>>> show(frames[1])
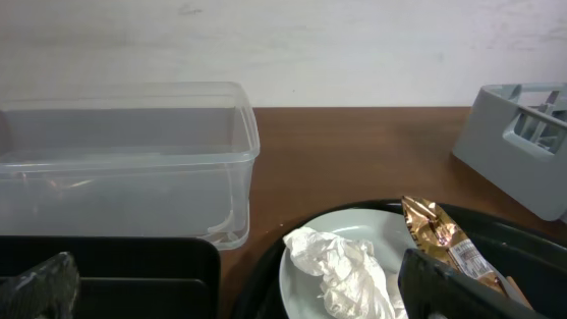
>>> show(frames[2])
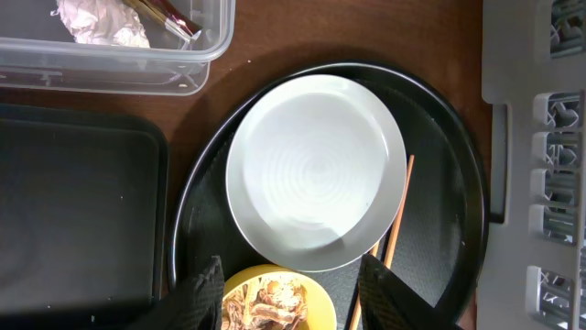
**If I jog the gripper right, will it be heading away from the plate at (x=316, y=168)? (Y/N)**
N

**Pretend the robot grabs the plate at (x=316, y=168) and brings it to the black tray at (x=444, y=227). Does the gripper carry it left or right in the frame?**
right

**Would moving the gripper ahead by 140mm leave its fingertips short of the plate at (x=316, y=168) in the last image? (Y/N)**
Y

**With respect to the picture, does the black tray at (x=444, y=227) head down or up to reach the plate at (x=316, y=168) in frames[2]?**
up

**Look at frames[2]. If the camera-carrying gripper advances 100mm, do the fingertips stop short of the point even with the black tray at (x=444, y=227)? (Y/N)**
Y

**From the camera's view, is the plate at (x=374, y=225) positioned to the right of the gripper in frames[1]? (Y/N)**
Y

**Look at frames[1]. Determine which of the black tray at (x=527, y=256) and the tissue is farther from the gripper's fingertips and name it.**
black tray

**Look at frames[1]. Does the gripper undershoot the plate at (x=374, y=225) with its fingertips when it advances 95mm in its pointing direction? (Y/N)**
Y

